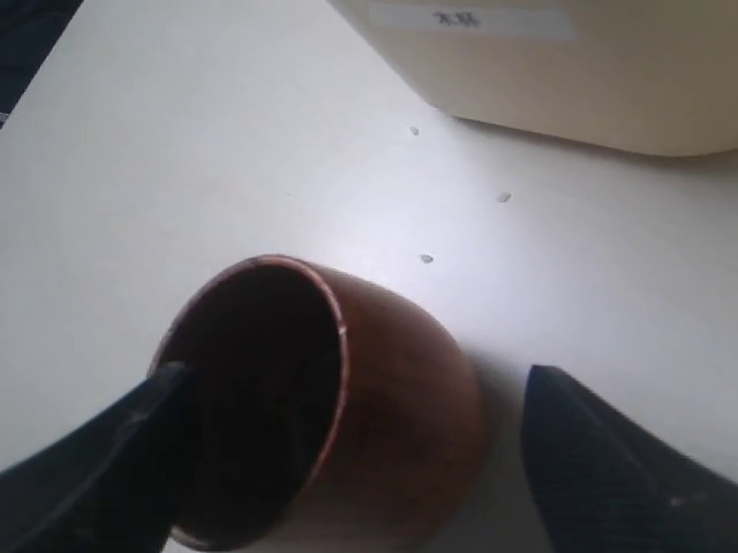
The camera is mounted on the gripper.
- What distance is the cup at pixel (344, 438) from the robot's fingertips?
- 1.0 centimeters.
